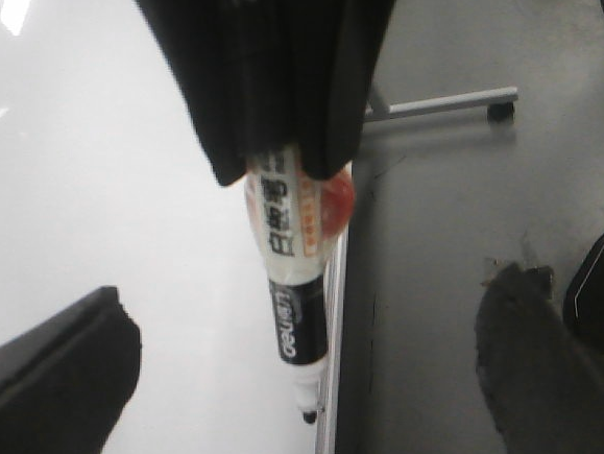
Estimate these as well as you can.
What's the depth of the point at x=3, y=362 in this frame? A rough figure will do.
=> ~76 mm
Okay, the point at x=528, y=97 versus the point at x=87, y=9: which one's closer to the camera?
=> The point at x=87, y=9
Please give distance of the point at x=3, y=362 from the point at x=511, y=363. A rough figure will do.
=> ~82 mm
